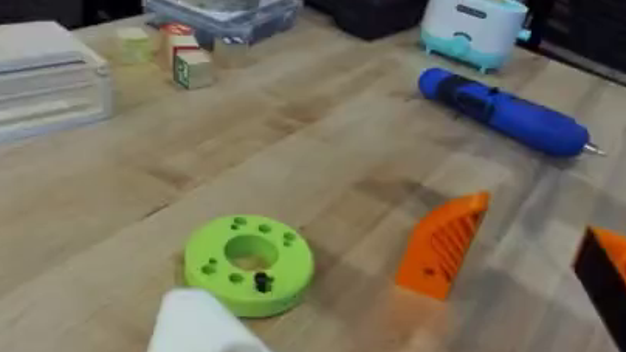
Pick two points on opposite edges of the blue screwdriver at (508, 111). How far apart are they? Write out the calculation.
Physical span ≈ 4.3 cm
Edge pixels: (500, 132), (515, 97)
Span in pixels = sqrt((515 - 500)^2 + (132 - 97)^2) = 38 px
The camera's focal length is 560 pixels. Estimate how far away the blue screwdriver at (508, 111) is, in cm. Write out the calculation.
Distance = focal length * physical span / span in pixels = 560 * 4.3 / 38 = 63.4 cm
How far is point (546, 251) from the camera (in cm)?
48.7
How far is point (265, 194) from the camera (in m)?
0.48
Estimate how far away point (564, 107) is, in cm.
76.2
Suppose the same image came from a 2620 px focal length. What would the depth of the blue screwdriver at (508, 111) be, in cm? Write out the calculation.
Distance = focal length * physical span / span in pixels = 2620 * 4.3 / 38 = 296.5 cm
